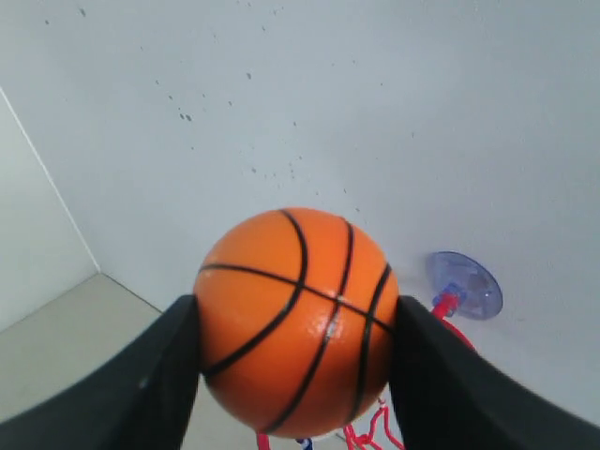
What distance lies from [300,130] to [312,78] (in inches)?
1.42

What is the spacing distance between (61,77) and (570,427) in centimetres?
55.7

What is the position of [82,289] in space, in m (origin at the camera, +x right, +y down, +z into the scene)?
(-0.394, 0.153, 0.848)

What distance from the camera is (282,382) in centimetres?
9.9

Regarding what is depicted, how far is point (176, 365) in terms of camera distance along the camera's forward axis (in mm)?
91

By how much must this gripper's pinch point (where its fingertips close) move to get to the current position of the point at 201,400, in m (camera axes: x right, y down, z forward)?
(-0.110, 0.191, 0.410)

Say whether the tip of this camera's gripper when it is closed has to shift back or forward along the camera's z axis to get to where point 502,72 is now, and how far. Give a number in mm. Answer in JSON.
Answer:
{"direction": "forward", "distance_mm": 51}

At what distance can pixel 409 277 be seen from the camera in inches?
10.32

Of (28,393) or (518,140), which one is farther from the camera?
(28,393)

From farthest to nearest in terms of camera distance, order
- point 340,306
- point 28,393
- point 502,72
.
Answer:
1. point 28,393
2. point 502,72
3. point 340,306

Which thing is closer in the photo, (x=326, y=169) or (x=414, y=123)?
(x=414, y=123)

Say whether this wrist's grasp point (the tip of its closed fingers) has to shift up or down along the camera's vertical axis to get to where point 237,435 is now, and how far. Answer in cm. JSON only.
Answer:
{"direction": "down", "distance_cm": 20.3}

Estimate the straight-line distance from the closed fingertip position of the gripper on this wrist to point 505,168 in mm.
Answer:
119

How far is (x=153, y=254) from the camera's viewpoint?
0.596m

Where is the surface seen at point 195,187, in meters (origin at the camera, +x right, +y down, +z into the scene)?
(-0.090, -0.016, 0.403)

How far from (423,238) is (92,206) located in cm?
58.2

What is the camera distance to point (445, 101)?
0.193m

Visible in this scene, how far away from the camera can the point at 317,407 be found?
0.334ft

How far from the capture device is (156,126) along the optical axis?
399 millimetres

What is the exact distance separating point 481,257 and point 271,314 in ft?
0.497

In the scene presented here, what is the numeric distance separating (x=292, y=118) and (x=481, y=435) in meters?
0.221

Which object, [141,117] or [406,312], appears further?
[141,117]

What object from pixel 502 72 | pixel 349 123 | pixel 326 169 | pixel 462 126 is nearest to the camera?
pixel 502 72

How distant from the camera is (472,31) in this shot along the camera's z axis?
6.76 inches

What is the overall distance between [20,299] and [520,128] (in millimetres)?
848

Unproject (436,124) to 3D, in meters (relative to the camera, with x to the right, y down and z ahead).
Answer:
(0.060, -0.035, 0.201)

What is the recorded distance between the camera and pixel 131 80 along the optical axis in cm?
38.8
